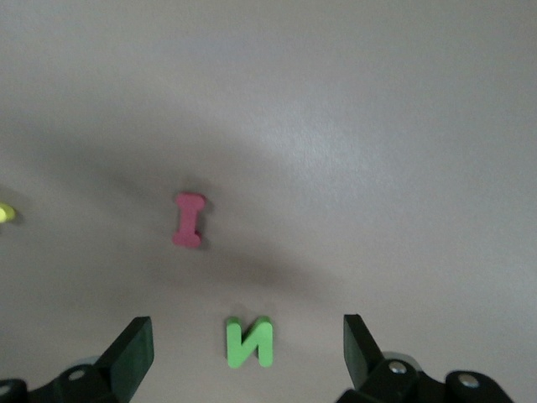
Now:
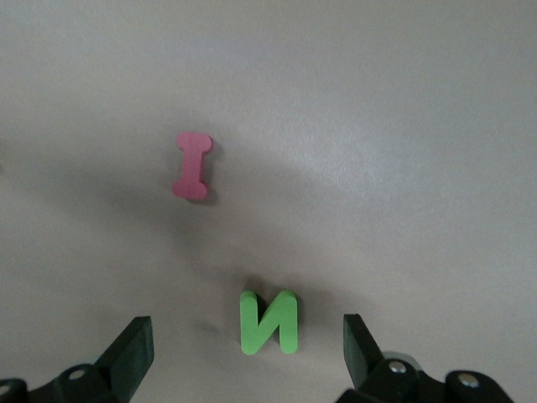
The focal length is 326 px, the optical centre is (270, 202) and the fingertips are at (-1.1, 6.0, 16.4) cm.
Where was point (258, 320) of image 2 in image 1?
[241, 340]
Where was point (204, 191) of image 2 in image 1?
[198, 240]
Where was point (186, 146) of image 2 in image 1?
[183, 205]
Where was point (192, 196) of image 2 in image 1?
[188, 245]
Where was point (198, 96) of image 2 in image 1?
[193, 157]
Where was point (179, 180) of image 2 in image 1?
[177, 233]
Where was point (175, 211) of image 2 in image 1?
[174, 257]
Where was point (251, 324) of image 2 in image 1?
[235, 343]
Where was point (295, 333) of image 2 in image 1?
[271, 352]
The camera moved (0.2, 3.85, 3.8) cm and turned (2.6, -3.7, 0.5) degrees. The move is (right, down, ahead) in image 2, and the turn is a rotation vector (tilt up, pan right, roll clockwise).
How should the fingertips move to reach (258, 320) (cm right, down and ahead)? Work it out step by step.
Match in image 1: (241, 340)
Lens distortion: small
Corrected for the turn = (241, 340) rotated by (-2.6, 3.7, -0.5) degrees = (263, 357)
Disparity in y = 357 - 320 = 37 px
Pixels from centre = 357 - 202 = 155 px
Depth = (focal length * move down - pixels from centre * move ahead) / disparity = (326 * 3.85 - 155 * 3.8) / 37 = (1255.1 - 589) / 37 = 666.1 / 37 = 18.0 cm
Right of the camera = (x - centre x) * depth / focal length = (258 - 270) * 18.0 / 326 = -0.7 cm
Down from the camera = (y - centre y) * depth / focal length = (320 - 202) * 18.0 / 326 = 6.5 cm
Offset = (right, down, depth) - fingertips = (-0.7, 6.5, 18.0) - (-1.1, 6.0, 16.4) = (0.4, 0.5, 1.6) cm
Is that point where the fingertips would close? no
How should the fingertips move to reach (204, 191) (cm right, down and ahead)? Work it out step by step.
Match in image 1: (198, 240)
Lens distortion: small
Corrected for the turn = (198, 240) rotated by (-2.6, 3.7, -0.5) degrees = (220, 255)
Disparity in y = 255 - 191 = 64 px
Pixels from centre = 255 - 202 = 53 px
Depth = (focal length * move down - pixels from centre * move ahead) / disparity = (326 * 3.85 - 53 * 3.8) / 64 = (1255.1 - 201.4) / 64 = 1053.7 / 64 = 16.5 cm
Right of the camera = (x - centre x) * depth / focal length = (204 - 270) * 16.5 / 326 = -3.3 cm
Down from the camera = (y - centre y) * depth / focal length = (191 - 202) * 16.5 / 326 = -0.6 cm
Offset = (right, down, depth) - fingertips = (-3.3, -0.6, 16.5) - (-1.1, 6.0, 16.4) = (-2.2, -6.6, 0.1) cm
Is that point where the fingertips would close? no
